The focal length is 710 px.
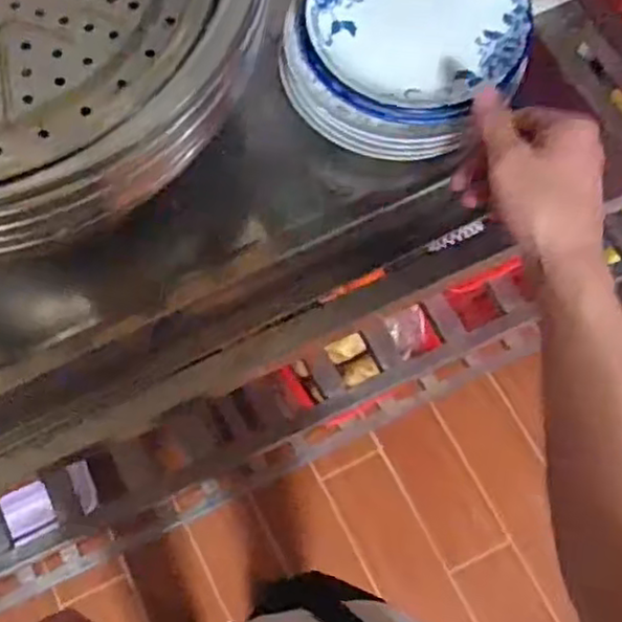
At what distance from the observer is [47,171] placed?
0.356 m

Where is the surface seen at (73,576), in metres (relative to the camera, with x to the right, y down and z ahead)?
(-0.446, 0.500, 1.241)

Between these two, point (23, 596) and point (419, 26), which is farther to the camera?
point (23, 596)

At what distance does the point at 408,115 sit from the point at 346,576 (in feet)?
3.592

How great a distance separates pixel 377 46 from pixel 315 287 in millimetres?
179

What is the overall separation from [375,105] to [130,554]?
1079 millimetres

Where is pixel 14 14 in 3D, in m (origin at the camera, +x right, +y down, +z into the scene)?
(-0.167, -0.164, 0.392)

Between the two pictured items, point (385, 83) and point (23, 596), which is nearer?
point (385, 83)

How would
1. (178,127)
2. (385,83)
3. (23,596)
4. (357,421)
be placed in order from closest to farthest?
(178,127)
(385,83)
(23,596)
(357,421)

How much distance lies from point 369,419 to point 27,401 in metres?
0.956

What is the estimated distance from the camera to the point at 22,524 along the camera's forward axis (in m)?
1.104

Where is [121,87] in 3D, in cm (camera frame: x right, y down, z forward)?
(-10.4, -11.9, 38.4)

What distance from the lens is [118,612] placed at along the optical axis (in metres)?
1.293

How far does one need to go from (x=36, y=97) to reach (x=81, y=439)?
26.9cm

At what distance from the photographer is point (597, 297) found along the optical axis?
438mm

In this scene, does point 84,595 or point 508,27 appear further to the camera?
point 84,595

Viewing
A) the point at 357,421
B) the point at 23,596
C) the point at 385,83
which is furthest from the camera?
the point at 357,421

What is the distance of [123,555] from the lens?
1305mm

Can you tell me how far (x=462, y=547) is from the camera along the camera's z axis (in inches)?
55.79

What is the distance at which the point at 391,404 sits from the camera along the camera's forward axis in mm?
1382

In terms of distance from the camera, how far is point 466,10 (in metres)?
0.557

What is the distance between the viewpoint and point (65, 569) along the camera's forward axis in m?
1.233

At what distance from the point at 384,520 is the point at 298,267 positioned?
1015 millimetres
